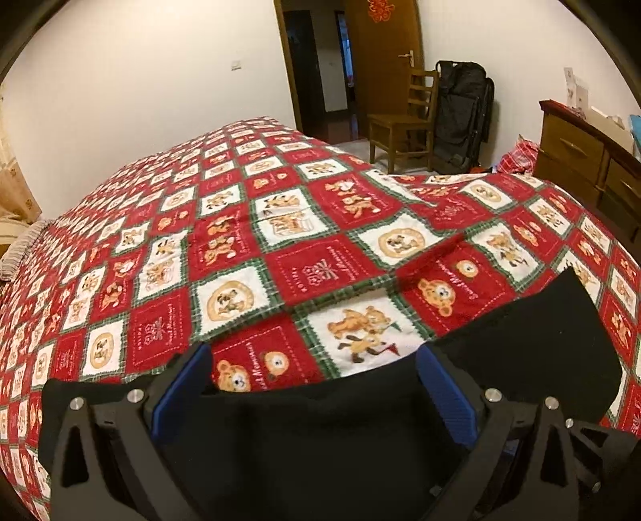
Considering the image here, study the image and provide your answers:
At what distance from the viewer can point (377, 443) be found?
0.12m

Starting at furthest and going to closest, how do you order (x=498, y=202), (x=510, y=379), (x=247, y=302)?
(x=498, y=202) > (x=247, y=302) > (x=510, y=379)

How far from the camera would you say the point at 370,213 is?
0.30 m

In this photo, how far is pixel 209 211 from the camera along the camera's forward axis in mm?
371

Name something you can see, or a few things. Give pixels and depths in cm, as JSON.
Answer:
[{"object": "red patchwork quilt", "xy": [281, 225], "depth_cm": 30.4}]

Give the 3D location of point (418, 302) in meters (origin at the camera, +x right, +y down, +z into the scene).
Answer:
(0.091, 0.026, 0.197)

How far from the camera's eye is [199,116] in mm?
1570

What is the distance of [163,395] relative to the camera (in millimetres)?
63

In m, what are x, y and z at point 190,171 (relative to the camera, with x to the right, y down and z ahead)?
(-0.330, -0.275, 0.564)

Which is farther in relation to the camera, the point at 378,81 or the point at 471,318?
the point at 378,81

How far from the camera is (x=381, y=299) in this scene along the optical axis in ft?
0.67

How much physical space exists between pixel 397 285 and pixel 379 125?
1.71m

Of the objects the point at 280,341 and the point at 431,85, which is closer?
the point at 280,341

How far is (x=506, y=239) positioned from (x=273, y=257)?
0.27 metres

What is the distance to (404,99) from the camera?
1.55m

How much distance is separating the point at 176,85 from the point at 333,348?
2.22m

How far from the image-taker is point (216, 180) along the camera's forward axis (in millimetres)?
463

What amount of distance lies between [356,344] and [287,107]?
7.604ft
